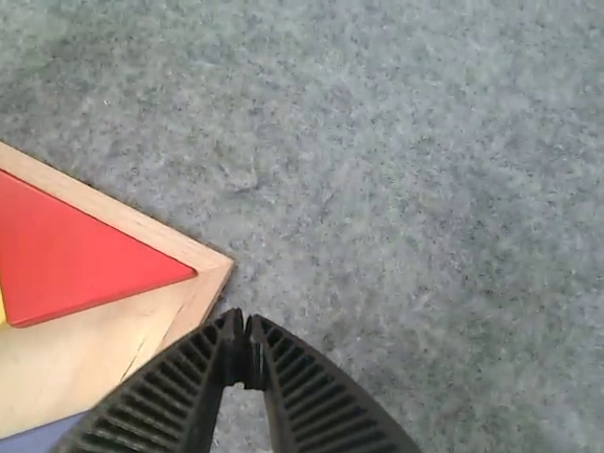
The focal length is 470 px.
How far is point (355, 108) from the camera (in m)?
0.220
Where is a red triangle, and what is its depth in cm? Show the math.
Pixel: (61, 251)
Edges: (33, 324), (88, 216)
Apparent span = sqrt((88 - 33)^2 + (324 - 216)^2) = 121 px
Physical span ≈ 4.5 cm
Depth = focal length * physical span / apparent span = 470 * 4.5 / 121 = 17.5 cm
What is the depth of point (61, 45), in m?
0.216
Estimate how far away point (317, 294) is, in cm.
19.2
